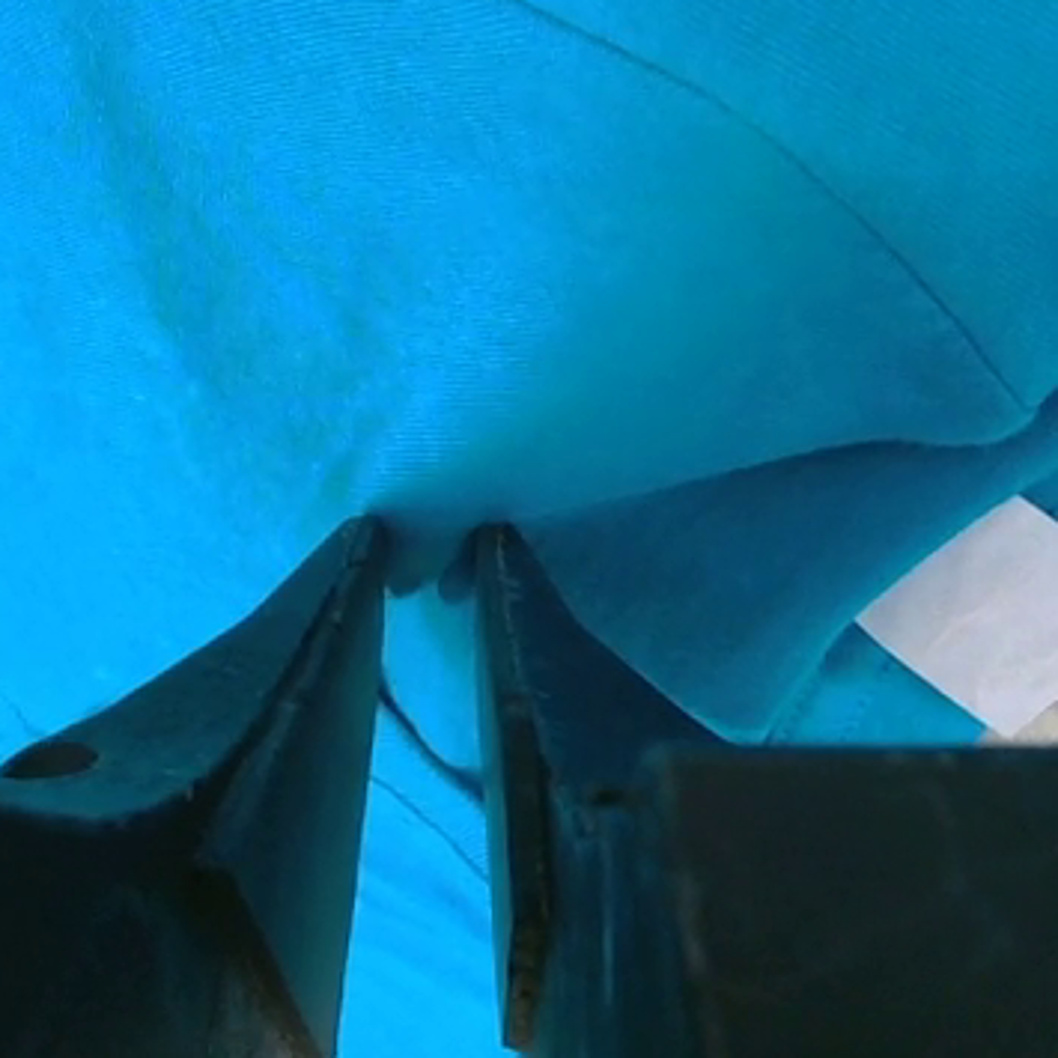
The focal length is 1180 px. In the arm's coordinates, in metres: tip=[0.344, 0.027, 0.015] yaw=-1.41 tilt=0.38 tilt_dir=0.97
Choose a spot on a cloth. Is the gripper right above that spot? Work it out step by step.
Cloth: pixel (90, 147)
Where the gripper would land: (426, 547)
Gap right in the image ≈ -0.037 m
Gap up in the image ≈ 0.049 m
Image right, in the arm's axes = (cos(yaw), sin(yaw)) = (cos(-1.41), sin(-1.41)) = (0.160, -0.987)
Image up, in the arm's axes = (-sin(yaw), cos(yaw)) = (0.987, 0.160)
Move = gap right × image right + gap up × image up = -0.037 × (0.160, -0.987) + 0.049 × (0.987, 0.160) = (0.042, 0.044) m
Target = tip + move = (0.344, 0.027) + (0.042, 0.044) = (0.386, 0.071) m
Distance to move = √(0.042² + 0.044²) = 0.061 m
Lined up (within 0.02 m)? 0.061 ≥ 0.02, so no
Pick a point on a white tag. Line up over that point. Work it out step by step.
White tag: pixel (1017, 615)
Where the gripper would land: (426, 547)
Gap right in the image ≈ 0.069 m
Gap up in the image ≈ 0.007 m, ignoring height (the point only appears below the landing spot because of the viewpoint)
Image right, in the arm's axes = (cos(yaw), sin(yaw)) = (cos(-1.41), sin(-1.41)) = (0.160, -0.987)
Image up, in the arm's axes = (-sin(yaw), cos(yaw)) = (0.987, 0.160)
Move = gap right × image right + gap up × image up = 0.069 × (0.160, -0.987) + 0.007 × (0.987, 0.160) = (0.018, -0.067) m
Target = tip + move = (0.344, 0.027) + (0.018, -0.067) = (0.362, -0.040) m
Distance to move = √(0.018² + (-0.067)²) = 0.069 m
Lined up before the move (within 0.02 m)? 0.069 ≥ 0.02, so no
